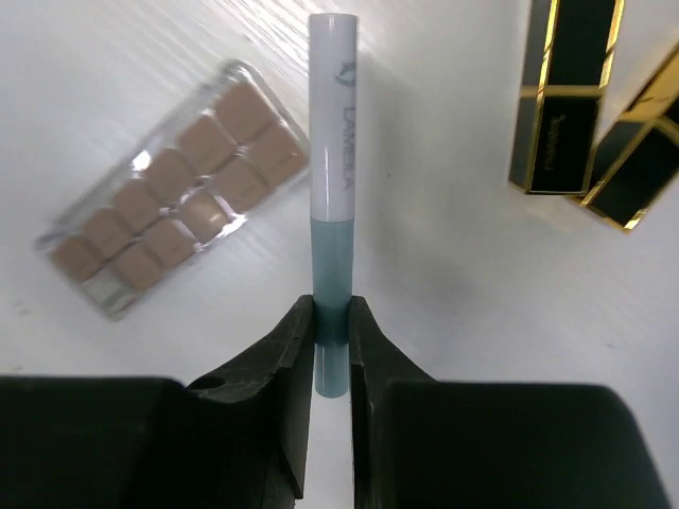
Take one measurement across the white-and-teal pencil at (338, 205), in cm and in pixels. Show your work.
Physical span ≈ 1.3 cm
Edge pixels: (310, 205), (354, 205)
Span in pixels = 354 - 310 = 44 px
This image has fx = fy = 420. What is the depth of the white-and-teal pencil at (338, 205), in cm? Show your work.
Depth = focal length * physical span / span in pixels = 420 * 1.3 / 44 = 12.4 cm
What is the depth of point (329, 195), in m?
0.120
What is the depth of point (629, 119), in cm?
15.7
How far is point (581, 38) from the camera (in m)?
0.137
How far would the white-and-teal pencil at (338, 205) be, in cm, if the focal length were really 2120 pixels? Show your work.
Depth = focal length * physical span / span in pixels = 2120 * 1.3 / 44 = 62.6 cm
